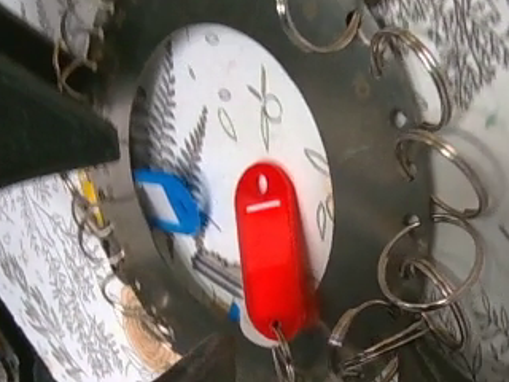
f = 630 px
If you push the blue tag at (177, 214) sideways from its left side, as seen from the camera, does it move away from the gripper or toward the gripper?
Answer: toward the gripper
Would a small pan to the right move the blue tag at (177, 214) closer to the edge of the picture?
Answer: yes
